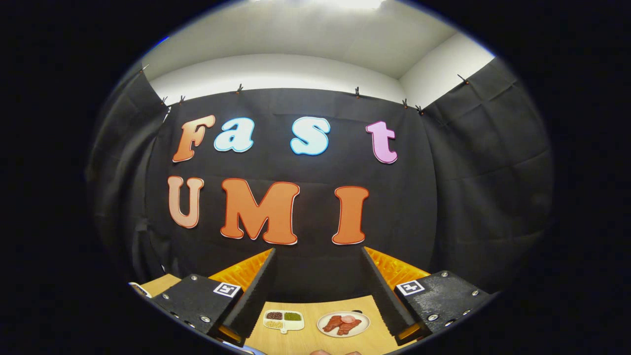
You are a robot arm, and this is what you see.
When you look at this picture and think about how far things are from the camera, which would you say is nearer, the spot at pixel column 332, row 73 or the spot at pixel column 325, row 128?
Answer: the spot at pixel column 325, row 128
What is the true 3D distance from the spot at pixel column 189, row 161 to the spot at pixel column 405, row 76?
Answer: 229.1 cm
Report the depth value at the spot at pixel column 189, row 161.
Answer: 69.6 cm
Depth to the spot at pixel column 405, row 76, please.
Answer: 128.6 cm
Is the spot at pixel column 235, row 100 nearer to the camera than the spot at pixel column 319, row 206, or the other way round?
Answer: the spot at pixel column 319, row 206
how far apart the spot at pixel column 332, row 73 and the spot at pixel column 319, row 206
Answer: 138.1 cm
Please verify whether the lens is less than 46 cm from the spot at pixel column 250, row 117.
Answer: no
